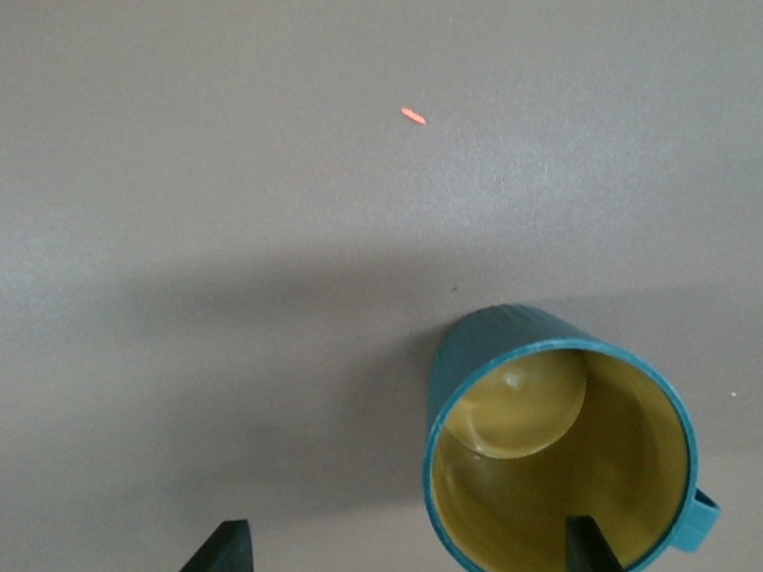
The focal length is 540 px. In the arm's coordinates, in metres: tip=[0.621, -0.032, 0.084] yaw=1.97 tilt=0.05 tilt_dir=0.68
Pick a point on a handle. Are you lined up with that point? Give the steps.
Handle: pixel (703, 513)
Going straight down, the gripper lands at: (416, 427)
Offset right in the image: about 0.093 m
Offset up in the image: about 0.000 m
Image right, in the arm's axes = (cos(yaw), sin(yaw)) = (cos(1.97), sin(1.97)) = (-0.389, 0.921)
Image up, in the arm's axes = (-sin(yaw), cos(yaw)) = (-0.921, -0.389)
Move = offset right * image right + offset up * image up = 0.093 * (-0.389, 0.921) + 0.000 * (-0.921, -0.389) = (-0.036, 0.086) m
Target = tip + move = (0.621, -0.032) + (-0.036, 0.086) = (0.585, 0.054) m
Length of the move = sqrt((-0.036)^2 + 0.086^2) = 0.093 m
Lined up (within 0.02 m)? 0.093 >= 0.02, so no
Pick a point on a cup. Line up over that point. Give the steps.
Cup: pixel (555, 426)
Going straight down, the gripper lands at: (416, 427)
Offset right in the image: about 0.065 m
Offset up in the image: about 0.001 m
Image right, in the arm's axes = (cos(yaw), sin(yaw)) = (cos(1.97), sin(1.97)) = (-0.389, 0.921)
Image up, in the arm's axes = (-sin(yaw), cos(yaw)) = (-0.921, -0.389)
Move = offset right * image right + offset up * image up = 0.065 * (-0.389, 0.921) + 0.001 * (-0.921, -0.389) = (-0.026, 0.059) m
Target = tip + move = (0.621, -0.032) + (-0.026, 0.059) = (0.595, 0.027) m
Length of the move = sqrt((-0.026)^2 + 0.059^2) = 0.064 m
Lined up before the move (within 0.02 m)? 0.064 >= 0.02, so no
